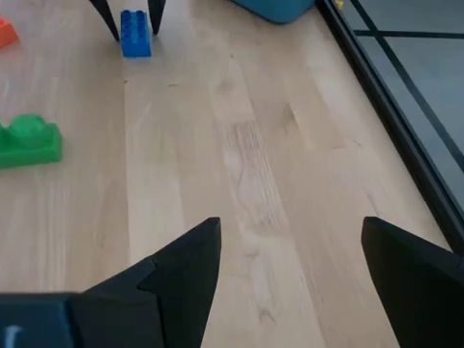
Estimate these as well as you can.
(1) If only the right half of the picture were blacked out, would the blue block at x=134, y=23 be mostly blacked out too?
Solution: No
(2) Does the two-stud green block at x=24, y=144 fall inside the left half of the frame?
Solution: Yes
(3) Suppose the blue block at x=134, y=23 is to be moved into the two-stud green block at x=24, y=144's column of the photo. Is the needed shift toward the left?
Solution: Yes
